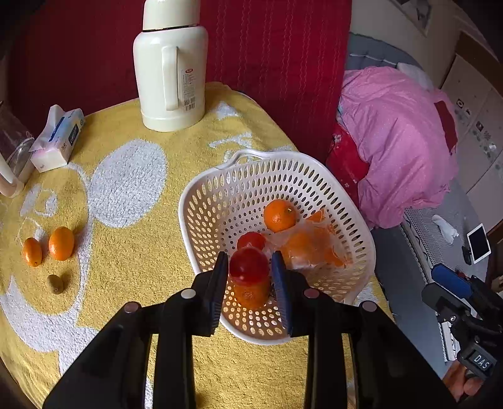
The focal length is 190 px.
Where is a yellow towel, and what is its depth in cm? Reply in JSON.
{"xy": [118, 192], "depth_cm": 22.1}
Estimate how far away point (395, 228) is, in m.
0.820
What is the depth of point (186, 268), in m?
0.195
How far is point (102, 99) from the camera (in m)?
0.523
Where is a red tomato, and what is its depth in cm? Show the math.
Position in the image: (254, 239)
Endpoints: (238, 240), (265, 241)
Size in the image = sqrt((265 - 238)^2 + (241 - 240)^2) = 27 px
Physical size ≈ 2.9 cm
Distance from the camera = focal length * physical size / size in the image = 190 * 2.9 / 27 = 20.4 cm
